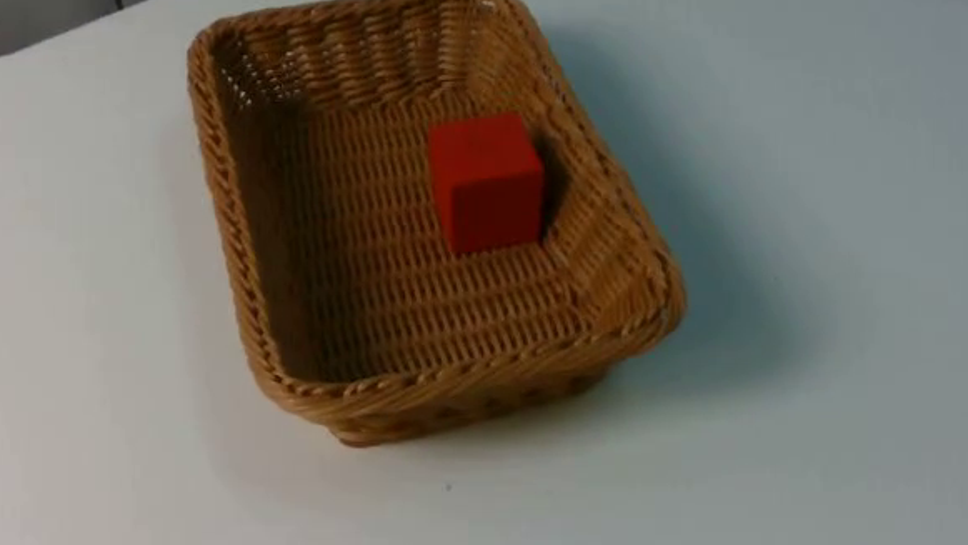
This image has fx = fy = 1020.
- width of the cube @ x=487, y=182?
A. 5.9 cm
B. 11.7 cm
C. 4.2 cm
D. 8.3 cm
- A. 5.9 cm
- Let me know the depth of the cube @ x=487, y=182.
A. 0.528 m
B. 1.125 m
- A. 0.528 m
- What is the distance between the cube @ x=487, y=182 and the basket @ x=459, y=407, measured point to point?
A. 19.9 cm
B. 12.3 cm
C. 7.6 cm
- B. 12.3 cm
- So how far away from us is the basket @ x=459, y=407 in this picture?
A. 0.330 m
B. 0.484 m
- B. 0.484 m
